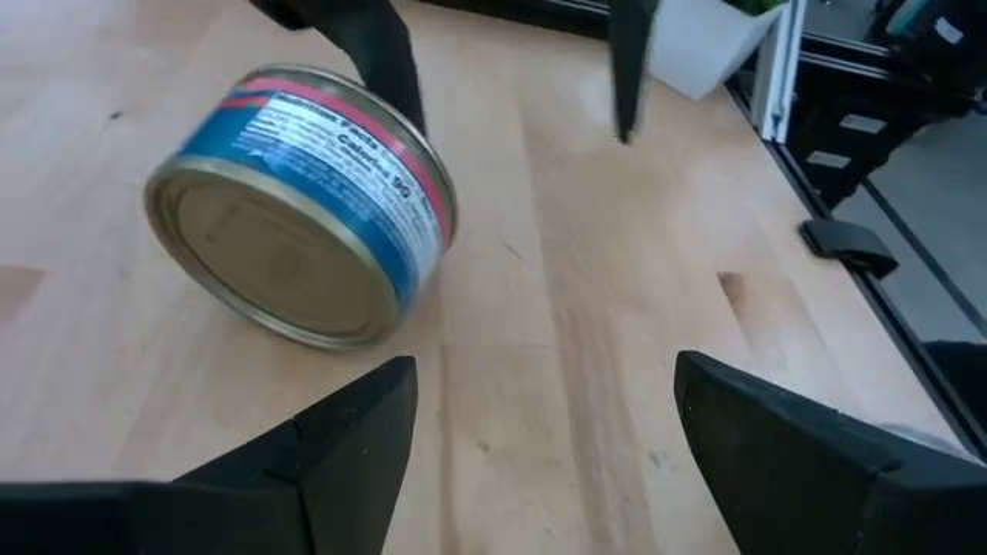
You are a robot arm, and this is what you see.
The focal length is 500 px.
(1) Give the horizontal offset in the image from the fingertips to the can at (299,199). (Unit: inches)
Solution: Left by 2.3 inches.
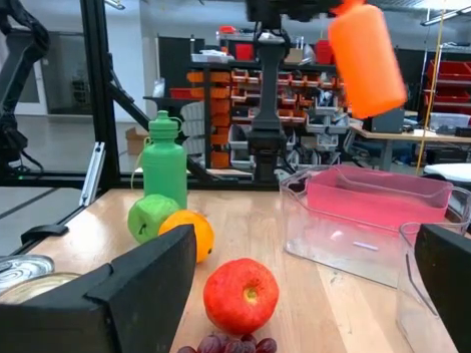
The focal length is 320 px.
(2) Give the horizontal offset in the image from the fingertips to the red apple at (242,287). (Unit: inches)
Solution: Left by 1.6 inches.
